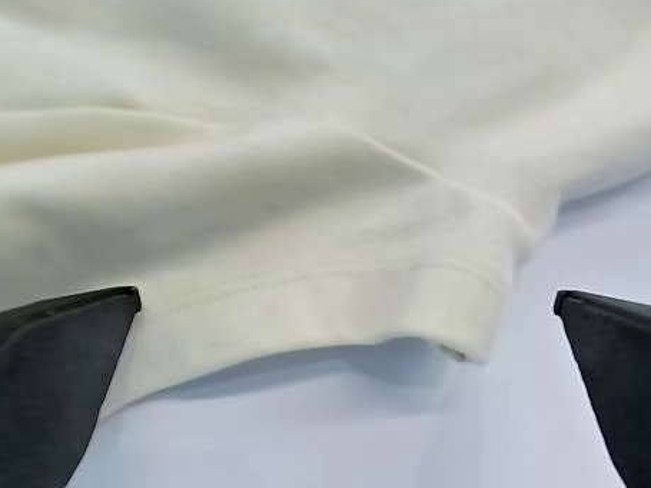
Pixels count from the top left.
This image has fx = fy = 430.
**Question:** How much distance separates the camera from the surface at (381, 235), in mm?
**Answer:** 104 millimeters

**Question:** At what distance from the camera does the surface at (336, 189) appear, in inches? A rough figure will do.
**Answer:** 4 inches

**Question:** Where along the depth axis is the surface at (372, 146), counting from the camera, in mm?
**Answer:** 104 millimeters

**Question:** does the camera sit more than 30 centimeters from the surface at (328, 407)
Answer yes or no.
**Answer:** No

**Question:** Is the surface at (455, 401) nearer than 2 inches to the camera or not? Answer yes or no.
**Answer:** No

